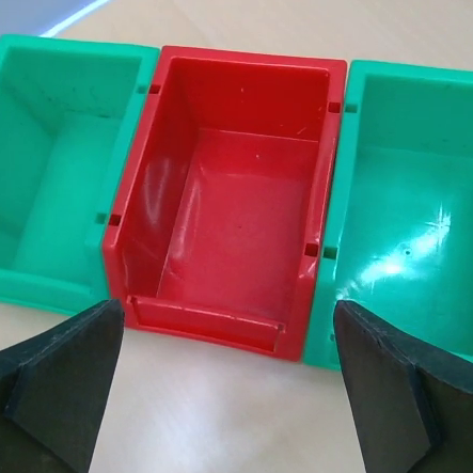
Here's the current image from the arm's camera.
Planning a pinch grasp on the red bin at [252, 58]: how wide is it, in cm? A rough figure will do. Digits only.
12
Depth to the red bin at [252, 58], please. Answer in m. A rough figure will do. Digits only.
0.26
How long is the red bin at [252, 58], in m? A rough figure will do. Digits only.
0.18
